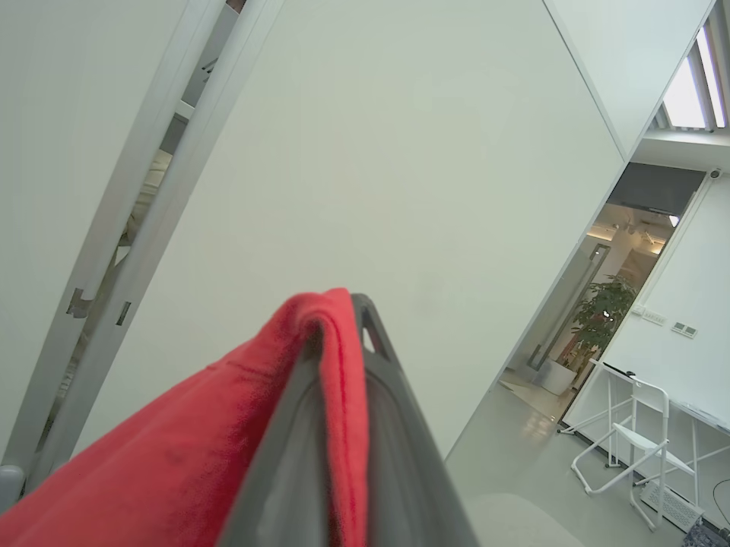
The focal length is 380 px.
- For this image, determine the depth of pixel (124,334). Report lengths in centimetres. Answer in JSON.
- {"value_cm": 47.9}
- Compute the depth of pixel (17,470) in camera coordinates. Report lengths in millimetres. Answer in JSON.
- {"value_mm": 441}
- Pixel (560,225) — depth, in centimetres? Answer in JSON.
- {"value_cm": 99.0}
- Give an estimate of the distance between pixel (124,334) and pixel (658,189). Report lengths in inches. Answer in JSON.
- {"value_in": 154.6}
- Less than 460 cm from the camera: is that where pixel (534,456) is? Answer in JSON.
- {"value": true}
